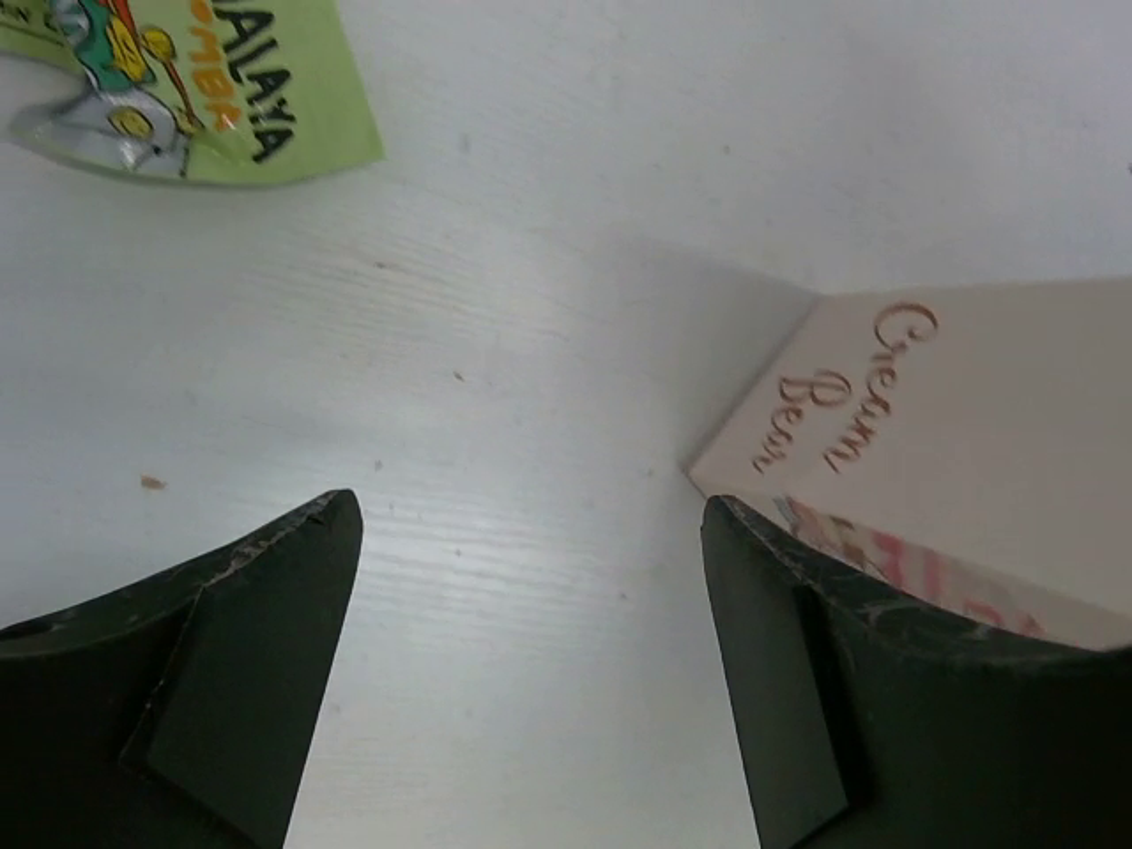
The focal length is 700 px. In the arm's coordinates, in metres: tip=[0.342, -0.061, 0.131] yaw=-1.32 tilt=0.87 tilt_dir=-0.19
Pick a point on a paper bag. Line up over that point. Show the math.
Paper bag: pixel (938, 434)
Spot straight below the gripper: (399, 442)
Gap right in the image ≈ 0.153 m
Gap up in the image ≈ 0.005 m
Image right, in the arm's axes = (cos(yaw), sin(yaw)) = (cos(-1.32), sin(-1.32)) = (0.248, -0.969)
Image up, in the arm's axes = (-sin(yaw), cos(yaw)) = (0.969, 0.248)
Move = gap right × image right + gap up × image up = 0.153 × (0.248, -0.969) + 0.005 × (0.969, 0.248) = (0.043, -0.147) m
Target = tip + move = (0.342, -0.061) + (0.043, -0.147) = (0.385, -0.208) m
Length of the move = √(0.043² + (-0.147)²) = 0.153 m
Lined up before the move (within 0.02 m)? 0.153 ≥ 0.02, so no
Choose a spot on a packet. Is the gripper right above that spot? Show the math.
Packet: pixel (237, 92)
Spot straight below the gripper: (399, 442)
Gap right in the image ≈ -0.049 m
Gap up in the image ≈ 0.108 m
Image right, in the arm's axes = (cos(yaw), sin(yaw)) = (cos(-1.32), sin(-1.32)) = (0.248, -0.969)
Image up, in the arm's axes = (-sin(yaw), cos(yaw)) = (0.969, 0.248)
Move = gap right × image right + gap up × image up = -0.049 × (0.248, -0.969) + 0.108 × (0.969, 0.248) = (0.092, 0.074) m
Target = tip + move = (0.342, -0.061) + (0.092, 0.074) = (0.434, 0.013) m
Length of the move = √(0.092² + 0.074²) = 0.118 m
Lined up (within 0.02 m)? 0.118 ≥ 0.02, so no
